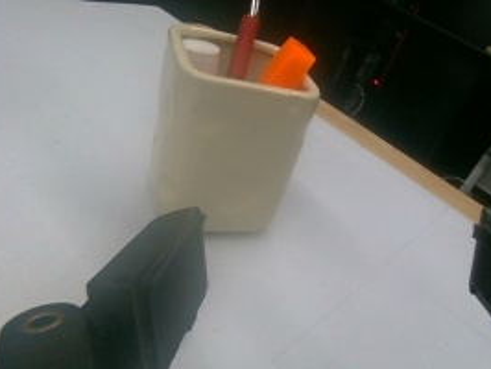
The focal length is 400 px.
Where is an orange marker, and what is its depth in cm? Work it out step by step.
Pixel: (292, 59)
Edge pixels: (273, 58), (306, 75)
Span in pixels = sqrt((306 - 273)^2 + (75 - 58)^2) = 37 px
Physical span: about 2.2 cm
Depth = focal length * physical span / span in pixels = 400 * 2.2 / 37 = 23.8 cm
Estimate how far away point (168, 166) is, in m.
0.23
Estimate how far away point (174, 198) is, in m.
0.24
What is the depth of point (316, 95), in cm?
22.6
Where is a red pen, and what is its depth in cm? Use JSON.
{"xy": [250, 23], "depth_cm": 24.7}
